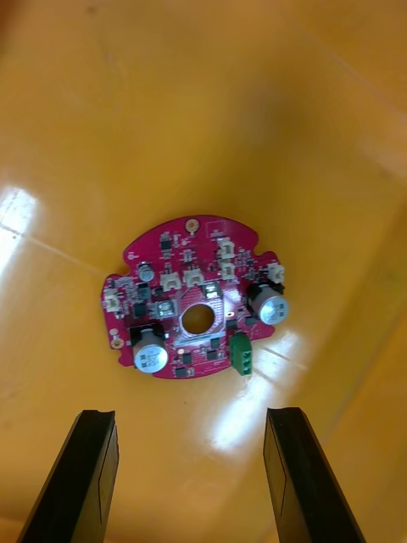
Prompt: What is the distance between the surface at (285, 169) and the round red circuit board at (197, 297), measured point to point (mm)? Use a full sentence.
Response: Between the surface at (285, 169) and the round red circuit board at (197, 297), the distance is 81 millimetres.

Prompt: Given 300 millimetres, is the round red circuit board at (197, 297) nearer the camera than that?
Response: yep

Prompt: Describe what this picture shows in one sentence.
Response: A red circuit board with a hole in its center lies on a glossy yellow-orange surface, with two dark gripper fingers reaching in from the bottom of the frame.

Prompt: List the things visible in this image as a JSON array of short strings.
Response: ["red circuit board", "glossy yellow-orange surface", "two dark gripper fingers"]

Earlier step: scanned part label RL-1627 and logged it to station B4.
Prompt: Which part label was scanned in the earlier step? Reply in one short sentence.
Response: The scanned part label was RL-1627.

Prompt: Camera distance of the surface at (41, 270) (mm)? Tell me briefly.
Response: The surface at (41, 270) is at a depth of 158 millimetres.

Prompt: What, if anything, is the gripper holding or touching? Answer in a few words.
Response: Nothing; the gripper is empty.

